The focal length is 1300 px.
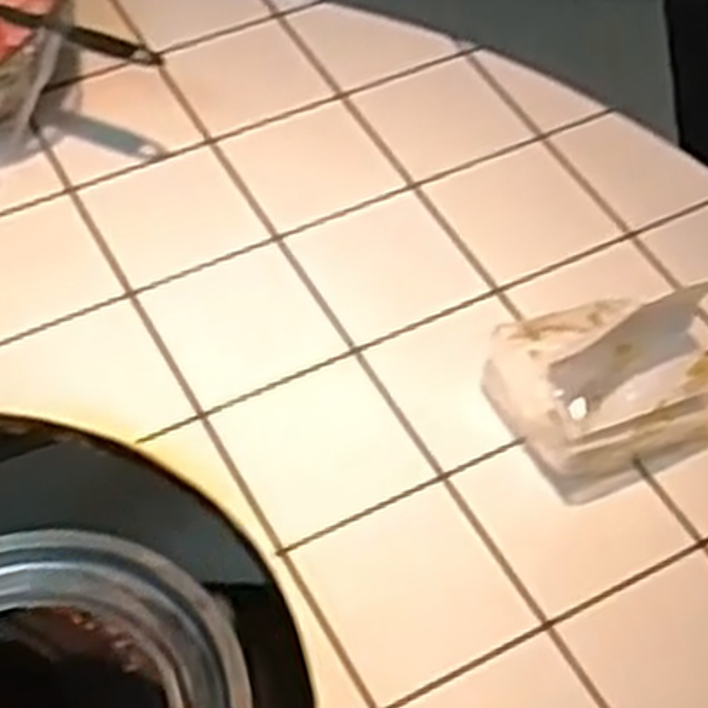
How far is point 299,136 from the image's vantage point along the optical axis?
34.43 inches

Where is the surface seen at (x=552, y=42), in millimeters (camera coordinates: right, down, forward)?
(339, -530, 2235)

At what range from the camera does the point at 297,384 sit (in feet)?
2.46

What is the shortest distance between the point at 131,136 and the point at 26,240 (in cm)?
10.9

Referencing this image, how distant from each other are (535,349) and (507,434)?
59 mm

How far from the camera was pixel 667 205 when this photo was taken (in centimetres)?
83.8

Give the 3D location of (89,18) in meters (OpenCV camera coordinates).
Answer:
(-0.190, -0.240, 0.939)

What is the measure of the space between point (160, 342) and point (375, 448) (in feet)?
0.47

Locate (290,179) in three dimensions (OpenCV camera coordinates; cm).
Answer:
(-4.1, -11.3, 85.0)

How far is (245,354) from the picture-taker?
0.76 meters

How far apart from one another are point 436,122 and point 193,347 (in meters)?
0.25

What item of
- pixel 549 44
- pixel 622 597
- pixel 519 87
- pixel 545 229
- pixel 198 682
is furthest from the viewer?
pixel 549 44

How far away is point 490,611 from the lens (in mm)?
661

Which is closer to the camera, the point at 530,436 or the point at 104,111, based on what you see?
the point at 530,436

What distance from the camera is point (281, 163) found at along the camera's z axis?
2.818ft

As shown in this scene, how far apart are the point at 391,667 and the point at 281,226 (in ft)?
1.00

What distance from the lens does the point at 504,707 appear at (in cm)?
63.5

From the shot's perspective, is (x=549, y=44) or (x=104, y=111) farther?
(x=549, y=44)

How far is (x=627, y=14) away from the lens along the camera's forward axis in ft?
7.27

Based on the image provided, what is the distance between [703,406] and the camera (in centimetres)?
72.0

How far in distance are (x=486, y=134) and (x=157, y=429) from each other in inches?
12.46

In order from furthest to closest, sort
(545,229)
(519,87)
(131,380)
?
(519,87), (545,229), (131,380)
